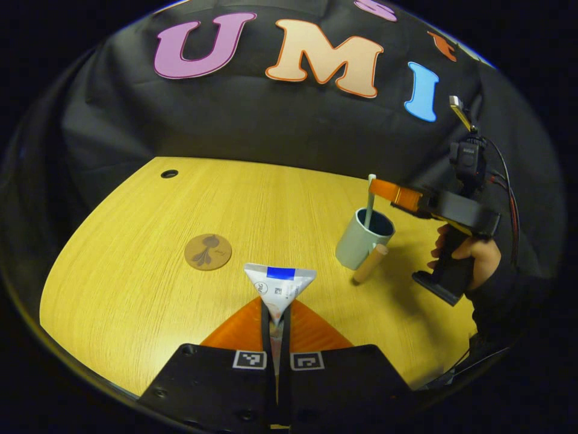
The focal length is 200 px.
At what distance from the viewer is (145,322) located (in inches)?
6.48

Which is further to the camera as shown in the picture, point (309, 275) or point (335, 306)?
point (335, 306)

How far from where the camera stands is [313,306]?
24.5 cm

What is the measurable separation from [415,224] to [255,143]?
1.947ft

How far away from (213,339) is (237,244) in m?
0.252

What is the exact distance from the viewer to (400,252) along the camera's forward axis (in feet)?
1.289

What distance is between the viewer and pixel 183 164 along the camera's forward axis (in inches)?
20.78

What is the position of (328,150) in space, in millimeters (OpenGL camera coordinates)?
(136, 255, -614)

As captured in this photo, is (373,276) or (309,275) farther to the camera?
(373,276)

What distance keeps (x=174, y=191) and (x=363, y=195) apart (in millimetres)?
551

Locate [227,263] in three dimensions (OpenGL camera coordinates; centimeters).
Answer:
(-9.7, -8.3, -28.4)

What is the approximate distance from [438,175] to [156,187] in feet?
3.565

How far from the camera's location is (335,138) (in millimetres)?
578

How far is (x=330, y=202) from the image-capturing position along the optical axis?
51.3 cm

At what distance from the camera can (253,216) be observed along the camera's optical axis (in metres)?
0.390

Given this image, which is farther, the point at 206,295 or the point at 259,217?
the point at 259,217

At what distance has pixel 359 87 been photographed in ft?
1.451

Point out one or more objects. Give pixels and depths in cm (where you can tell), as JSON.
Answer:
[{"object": "cup", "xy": [359, 240], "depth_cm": 27.7}, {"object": "desk", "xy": [135, 313], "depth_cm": 16.9}, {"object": "toothpaste", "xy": [280, 288], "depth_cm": 12.0}, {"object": "toothbrush", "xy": [369, 202]}, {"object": "coaster", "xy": [208, 252], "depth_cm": 29.2}, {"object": "short wooden cylinder", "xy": [371, 263], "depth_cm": 24.1}]
